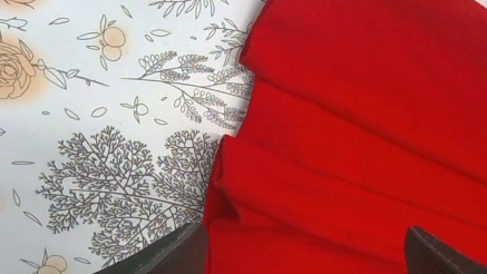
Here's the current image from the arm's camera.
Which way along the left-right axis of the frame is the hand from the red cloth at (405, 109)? left
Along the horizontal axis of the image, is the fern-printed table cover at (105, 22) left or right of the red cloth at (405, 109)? left
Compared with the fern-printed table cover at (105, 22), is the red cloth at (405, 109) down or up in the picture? down
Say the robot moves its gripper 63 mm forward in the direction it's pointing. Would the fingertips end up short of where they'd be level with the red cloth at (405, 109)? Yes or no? yes
